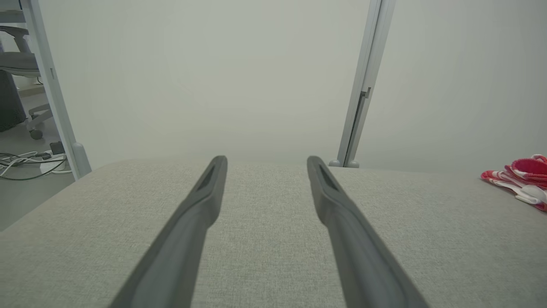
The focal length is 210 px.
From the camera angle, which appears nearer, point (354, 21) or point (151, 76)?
point (354, 21)

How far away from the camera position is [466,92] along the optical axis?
66.0cm

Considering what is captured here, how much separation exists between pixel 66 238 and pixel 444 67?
37.23 inches

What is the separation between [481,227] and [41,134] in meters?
2.235

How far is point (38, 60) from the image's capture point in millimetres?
658

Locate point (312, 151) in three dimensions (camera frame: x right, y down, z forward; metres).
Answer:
(0.144, 0.016, 0.761)

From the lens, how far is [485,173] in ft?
1.537

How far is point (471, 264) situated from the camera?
23.8 centimetres

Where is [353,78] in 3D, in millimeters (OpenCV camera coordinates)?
(252, -214, 654)

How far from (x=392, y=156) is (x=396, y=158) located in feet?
0.069

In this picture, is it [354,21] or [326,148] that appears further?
[326,148]

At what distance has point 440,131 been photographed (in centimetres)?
71.9

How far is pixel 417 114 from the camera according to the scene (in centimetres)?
69.7

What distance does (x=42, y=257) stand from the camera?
224 millimetres

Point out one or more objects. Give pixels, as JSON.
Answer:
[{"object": "garment", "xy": [522, 179]}]

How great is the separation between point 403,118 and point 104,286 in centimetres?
82.5

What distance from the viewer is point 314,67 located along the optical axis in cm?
64.4

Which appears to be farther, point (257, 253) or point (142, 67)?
point (142, 67)
